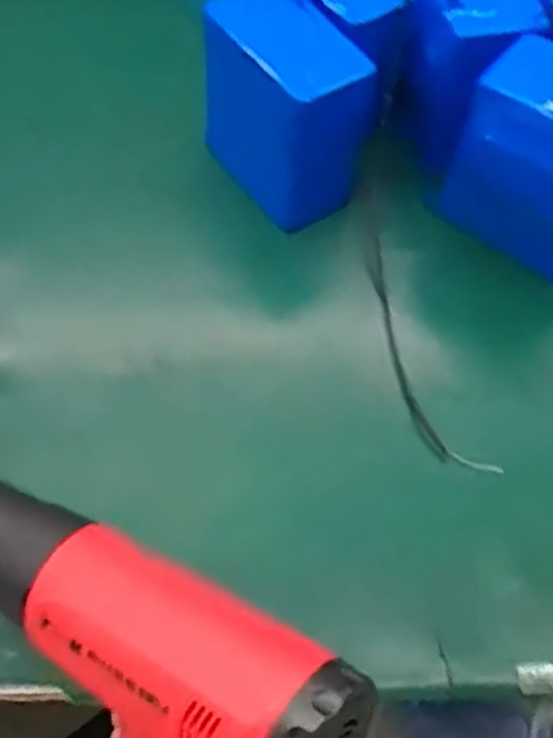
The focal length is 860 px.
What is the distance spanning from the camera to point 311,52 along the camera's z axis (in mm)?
691

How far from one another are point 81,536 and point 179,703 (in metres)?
0.09

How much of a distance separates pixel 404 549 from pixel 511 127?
32.8 cm

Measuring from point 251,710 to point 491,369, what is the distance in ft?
1.47

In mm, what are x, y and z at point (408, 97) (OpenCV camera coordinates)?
(102, -215, 729)

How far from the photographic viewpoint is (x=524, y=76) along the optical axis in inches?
27.61

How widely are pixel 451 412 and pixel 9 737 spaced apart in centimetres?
49.5

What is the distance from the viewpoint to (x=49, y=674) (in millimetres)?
547

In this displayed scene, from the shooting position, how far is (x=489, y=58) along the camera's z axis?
0.70 meters

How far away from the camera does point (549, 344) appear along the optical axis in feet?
2.40

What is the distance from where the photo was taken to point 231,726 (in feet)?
1.06

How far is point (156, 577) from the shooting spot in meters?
0.38

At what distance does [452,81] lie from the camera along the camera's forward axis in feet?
2.34

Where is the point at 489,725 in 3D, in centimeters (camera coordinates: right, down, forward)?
(19.4, 33.0, 80.9)

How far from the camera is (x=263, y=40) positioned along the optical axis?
0.71 metres

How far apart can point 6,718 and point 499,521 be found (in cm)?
48.4

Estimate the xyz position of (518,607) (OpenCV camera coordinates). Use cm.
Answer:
(16.0, 16.1, 59.5)
